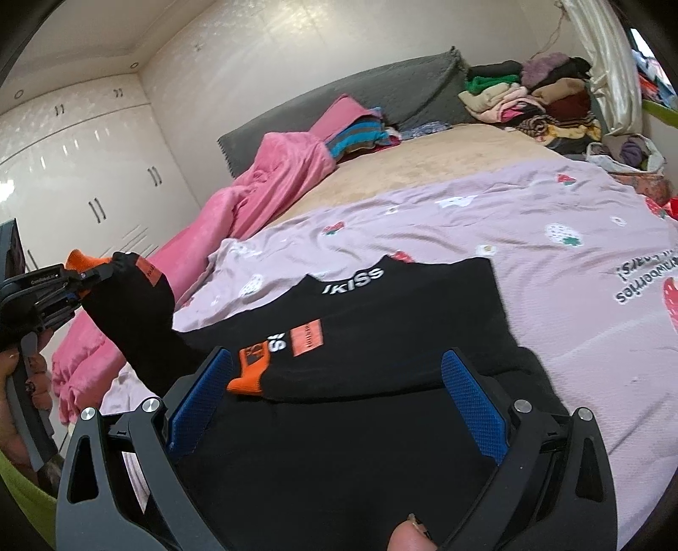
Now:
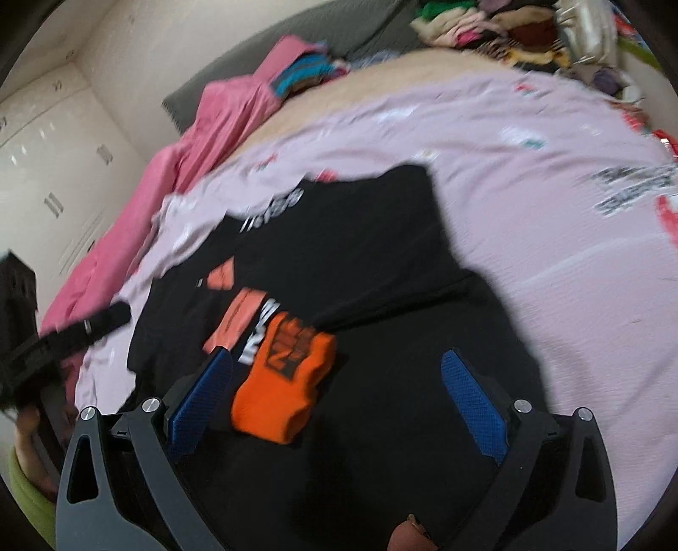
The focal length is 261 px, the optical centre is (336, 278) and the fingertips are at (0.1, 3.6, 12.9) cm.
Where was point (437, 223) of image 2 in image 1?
[497, 312]
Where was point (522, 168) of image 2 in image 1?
[563, 264]
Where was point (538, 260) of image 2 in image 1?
[568, 343]
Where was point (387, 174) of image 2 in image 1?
[459, 264]
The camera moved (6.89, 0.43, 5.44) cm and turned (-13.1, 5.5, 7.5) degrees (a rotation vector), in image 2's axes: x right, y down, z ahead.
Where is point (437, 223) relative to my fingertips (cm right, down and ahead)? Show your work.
Same point in image 1: (497, 312)
Lens distortion: too large to triangulate
Estimated depth ≈ 19.5 cm
Right of the camera ≈ 8.1 cm
Down from the camera ≈ -4.5 cm
Offset = (right, down, depth) − fingertips = (8.1, -4.5, 19.5) − (0.1, 3.6, 12.9) = (8.0, -8.1, 6.6) cm
Would the fingertips close on that exact spot? no
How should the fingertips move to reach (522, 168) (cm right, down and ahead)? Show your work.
Same point in image 1: (563, 264)
Lens distortion: too large to triangulate
Estimated depth ≈ 20.7 cm
Right of the camera ≈ 19.9 cm
Down from the camera ≈ -11.8 cm
Offset = (right, down, depth) − fingertips = (19.9, -11.8, 20.7) − (0.1, 3.6, 12.9) = (19.8, -15.4, 7.8) cm
Would the fingertips close on that exact spot? no
